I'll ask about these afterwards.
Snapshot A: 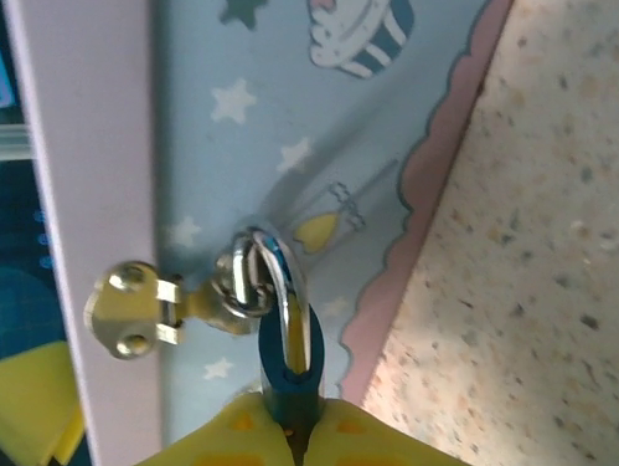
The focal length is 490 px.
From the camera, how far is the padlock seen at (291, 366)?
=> Its depth is about 8.0 centimetres.
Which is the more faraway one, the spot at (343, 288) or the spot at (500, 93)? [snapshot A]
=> The spot at (343, 288) is farther.
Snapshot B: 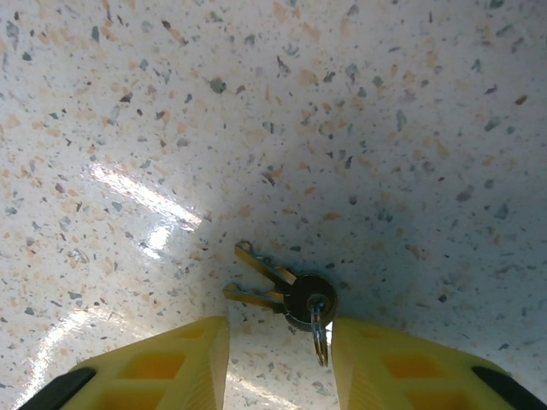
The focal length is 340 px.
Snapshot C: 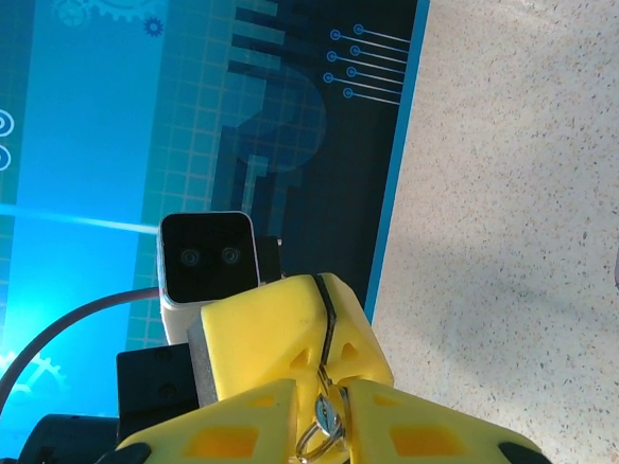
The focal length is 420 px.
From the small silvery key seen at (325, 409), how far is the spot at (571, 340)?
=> I get 26.8 centimetres.
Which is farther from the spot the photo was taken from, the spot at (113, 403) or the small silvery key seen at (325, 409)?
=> Farther: the spot at (113, 403)
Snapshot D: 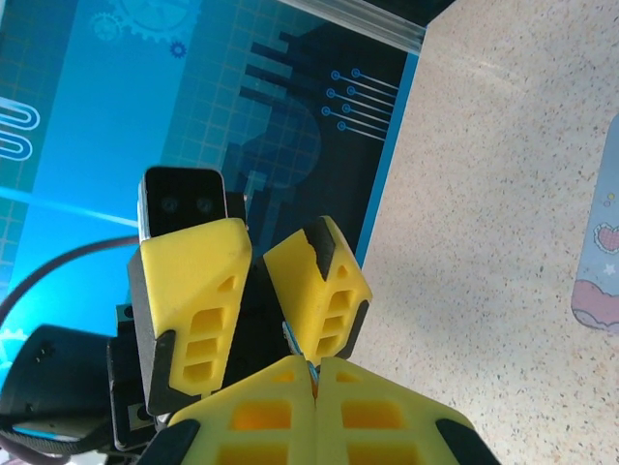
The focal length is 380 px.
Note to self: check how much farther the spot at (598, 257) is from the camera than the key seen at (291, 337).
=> About 4.4 centimetres.
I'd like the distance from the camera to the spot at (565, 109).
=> Approximately 34.6 centimetres.
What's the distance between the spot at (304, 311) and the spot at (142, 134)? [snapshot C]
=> 67.3 centimetres or so.
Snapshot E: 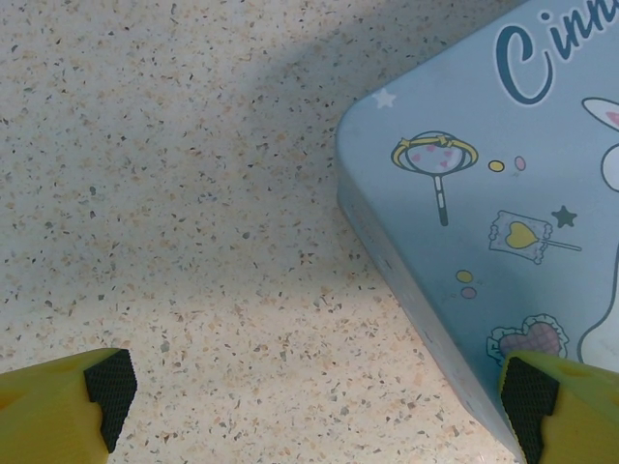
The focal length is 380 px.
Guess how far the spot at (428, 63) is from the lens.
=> Roughly 10.4 centimetres from the viewpoint.
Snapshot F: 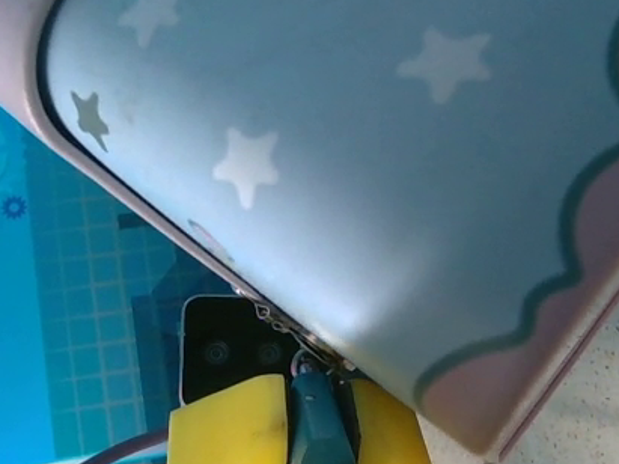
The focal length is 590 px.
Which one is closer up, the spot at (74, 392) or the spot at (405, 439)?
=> It looks like the spot at (405, 439) is nearer.
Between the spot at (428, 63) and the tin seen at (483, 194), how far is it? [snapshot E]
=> Estimated: 3.9 centimetres.
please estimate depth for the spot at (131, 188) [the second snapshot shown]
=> About 8.7 centimetres.
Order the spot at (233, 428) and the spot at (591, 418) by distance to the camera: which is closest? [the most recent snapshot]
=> It looks like the spot at (233, 428) is nearer.
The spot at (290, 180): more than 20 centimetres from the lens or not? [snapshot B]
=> No.
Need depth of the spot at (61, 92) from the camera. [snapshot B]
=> Roughly 8.2 centimetres from the viewpoint.
